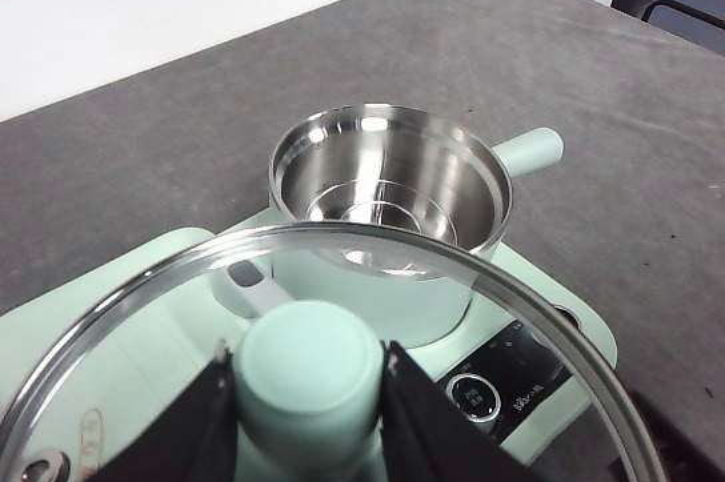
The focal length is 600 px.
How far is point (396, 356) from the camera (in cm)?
11.2
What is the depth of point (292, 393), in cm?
10.7
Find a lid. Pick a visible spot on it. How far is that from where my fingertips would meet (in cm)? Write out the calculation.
Where the fingertips would meet: at (313, 366), depth: about 12.3 cm
Lid: at (288, 317), depth: about 12.1 cm
Ahead = object depth - fingertip depth = 12.1 - 12.3 = -0.2 cm
Right of the fingertips: about -0.5 cm
Down from the fingertips: about -1.0 cm
Straight-line distance = sqrt(ahead^2 + right^2 + down^2) = sqrt((-0.2)^2 + (-0.5)^2 + (-1.0)^2) = 1.1 cm
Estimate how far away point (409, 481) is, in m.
0.091
